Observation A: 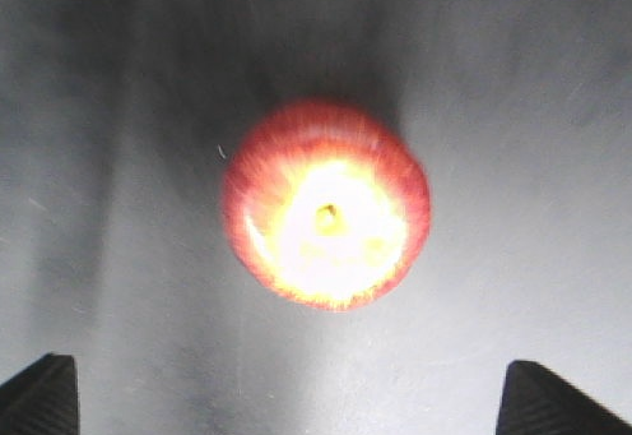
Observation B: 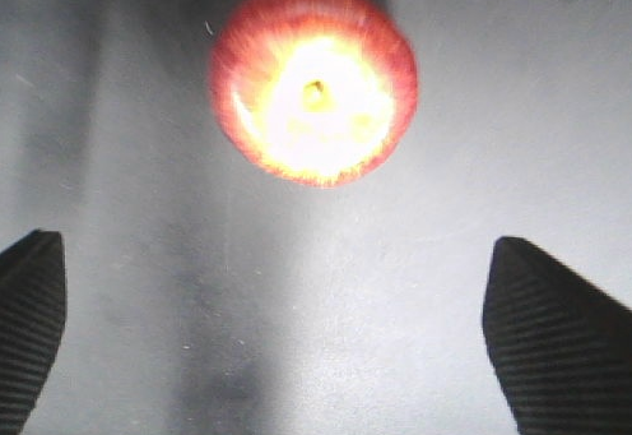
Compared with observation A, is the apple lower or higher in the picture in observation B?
Higher.
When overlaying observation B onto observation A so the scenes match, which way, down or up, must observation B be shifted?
Down.
